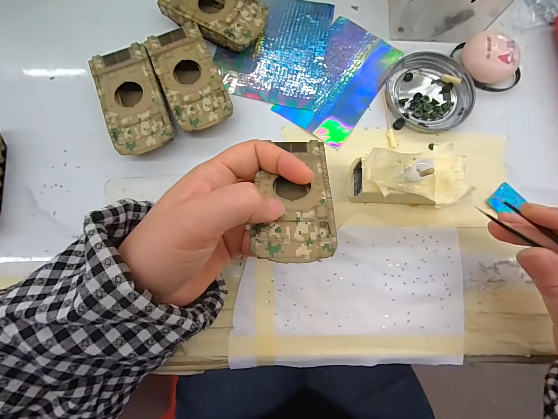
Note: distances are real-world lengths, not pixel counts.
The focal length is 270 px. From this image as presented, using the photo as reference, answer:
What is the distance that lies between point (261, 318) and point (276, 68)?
228 millimetres

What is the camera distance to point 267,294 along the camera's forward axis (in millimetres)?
217

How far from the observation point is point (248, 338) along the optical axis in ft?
0.687

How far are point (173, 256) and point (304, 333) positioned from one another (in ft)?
0.441

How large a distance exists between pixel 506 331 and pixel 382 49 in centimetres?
27.1

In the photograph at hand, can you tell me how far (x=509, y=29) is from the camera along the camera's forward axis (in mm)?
269

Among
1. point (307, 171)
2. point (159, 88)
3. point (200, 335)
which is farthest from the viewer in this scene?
point (159, 88)

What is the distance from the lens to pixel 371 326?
212 mm

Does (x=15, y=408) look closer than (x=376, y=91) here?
Yes

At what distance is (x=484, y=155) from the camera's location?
241 mm

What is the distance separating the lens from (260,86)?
255mm

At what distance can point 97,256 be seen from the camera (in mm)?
122

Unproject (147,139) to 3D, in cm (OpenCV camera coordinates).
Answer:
(-10.9, -5.9, 22.2)

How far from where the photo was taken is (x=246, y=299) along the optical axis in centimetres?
21.6

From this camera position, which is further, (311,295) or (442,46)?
(442,46)

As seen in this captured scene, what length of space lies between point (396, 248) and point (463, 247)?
0.057m

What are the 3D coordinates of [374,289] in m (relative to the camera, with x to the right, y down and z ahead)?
(0.079, 0.066, 0.219)

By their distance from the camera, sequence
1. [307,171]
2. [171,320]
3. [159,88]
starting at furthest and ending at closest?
[159,88] > [307,171] > [171,320]

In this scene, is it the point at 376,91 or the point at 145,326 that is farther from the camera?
the point at 376,91

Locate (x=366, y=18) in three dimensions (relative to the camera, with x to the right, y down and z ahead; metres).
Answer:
(0.089, -0.194, 0.270)

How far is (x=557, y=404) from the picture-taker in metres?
0.179

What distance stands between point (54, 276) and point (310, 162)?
16.3 centimetres

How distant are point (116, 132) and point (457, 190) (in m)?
0.275
